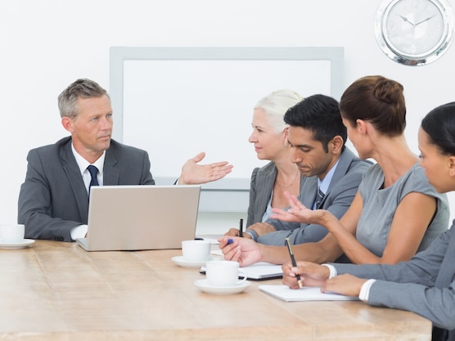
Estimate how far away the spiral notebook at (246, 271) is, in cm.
233.8
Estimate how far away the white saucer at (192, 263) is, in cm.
243.4
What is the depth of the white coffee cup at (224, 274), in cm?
196.5
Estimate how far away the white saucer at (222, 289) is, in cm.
194.7
